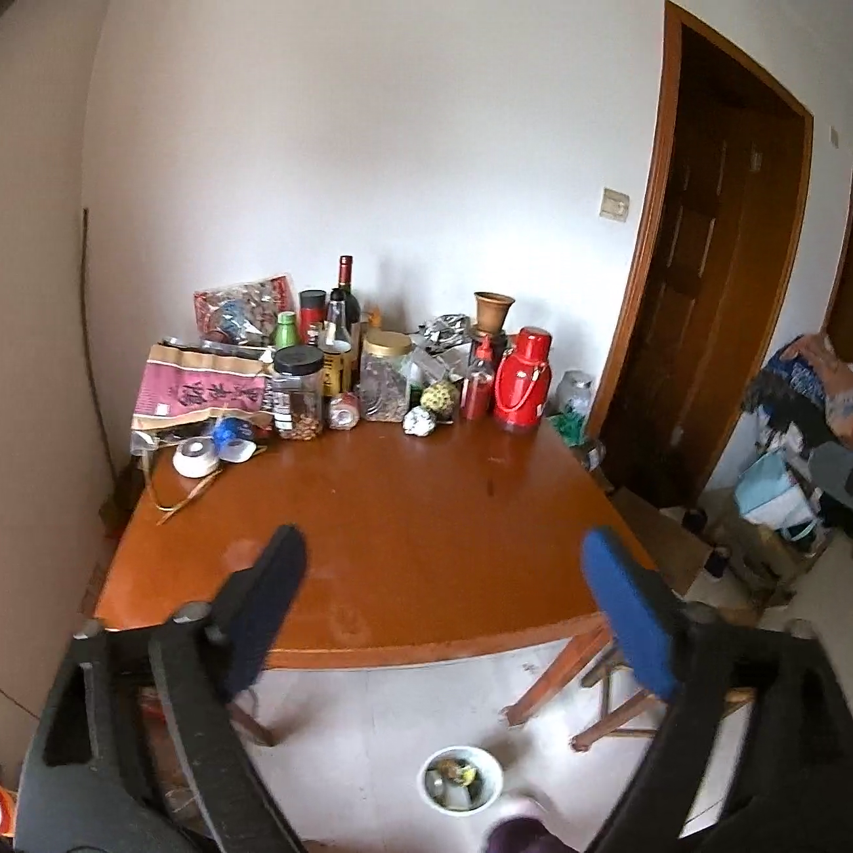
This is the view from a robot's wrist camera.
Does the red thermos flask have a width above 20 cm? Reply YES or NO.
NO.
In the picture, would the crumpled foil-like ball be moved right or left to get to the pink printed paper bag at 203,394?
Left.
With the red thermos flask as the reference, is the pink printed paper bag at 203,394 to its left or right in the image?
Left.
